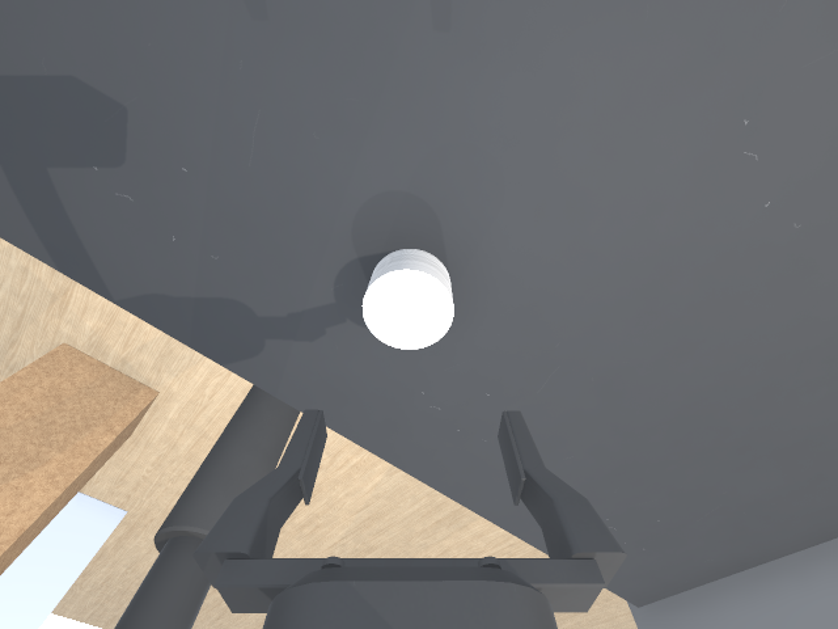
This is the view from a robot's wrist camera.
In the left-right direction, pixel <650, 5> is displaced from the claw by 4 in to the right.
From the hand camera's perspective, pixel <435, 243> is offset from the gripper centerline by 1 in up.
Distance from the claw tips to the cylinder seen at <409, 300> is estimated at 4 in.
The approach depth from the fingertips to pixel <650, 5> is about 5 in.
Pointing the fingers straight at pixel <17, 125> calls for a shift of 9 in to the left and 4 in up.
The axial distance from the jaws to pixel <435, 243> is 5 in.
